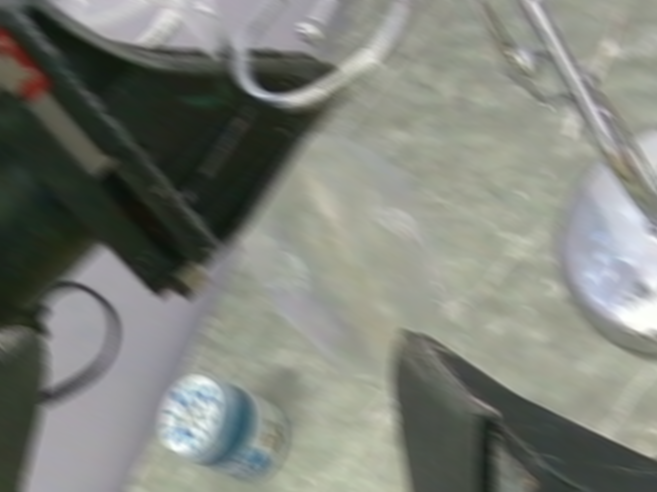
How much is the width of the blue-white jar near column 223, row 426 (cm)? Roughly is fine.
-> 6 cm.
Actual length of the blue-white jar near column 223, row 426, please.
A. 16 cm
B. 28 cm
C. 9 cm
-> C.
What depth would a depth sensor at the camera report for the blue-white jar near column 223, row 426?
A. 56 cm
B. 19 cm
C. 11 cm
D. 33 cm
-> A.
